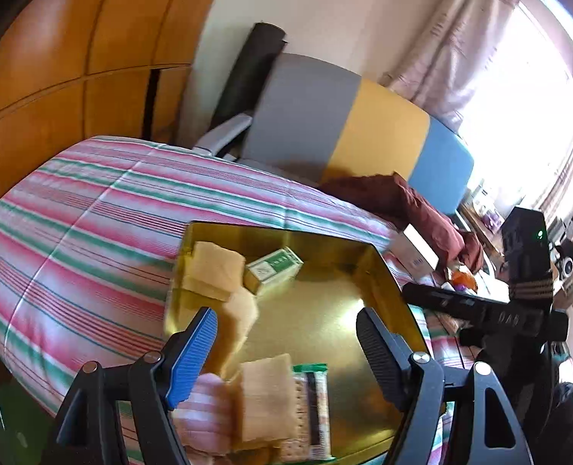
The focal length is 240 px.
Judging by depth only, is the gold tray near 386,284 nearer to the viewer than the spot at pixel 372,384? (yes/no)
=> no
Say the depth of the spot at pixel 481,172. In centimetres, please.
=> 107.4 centimetres
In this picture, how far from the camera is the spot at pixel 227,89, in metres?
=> 0.929 metres
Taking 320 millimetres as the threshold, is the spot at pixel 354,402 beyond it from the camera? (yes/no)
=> no
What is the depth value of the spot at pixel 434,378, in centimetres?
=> 5.4 centimetres
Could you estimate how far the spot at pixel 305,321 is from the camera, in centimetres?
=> 26.7 centimetres
